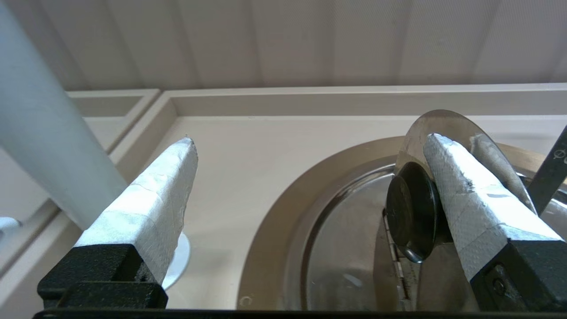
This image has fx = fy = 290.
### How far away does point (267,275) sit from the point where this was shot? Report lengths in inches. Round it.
The camera is 6 in from point (267,275).

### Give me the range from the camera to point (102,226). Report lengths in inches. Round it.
Estimated at 3 in.

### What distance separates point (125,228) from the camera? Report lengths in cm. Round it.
It's 8 cm away.

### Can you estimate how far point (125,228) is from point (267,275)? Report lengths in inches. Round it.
My estimate is 4 in.

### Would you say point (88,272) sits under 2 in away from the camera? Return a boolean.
False

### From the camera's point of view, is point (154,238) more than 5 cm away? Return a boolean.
True

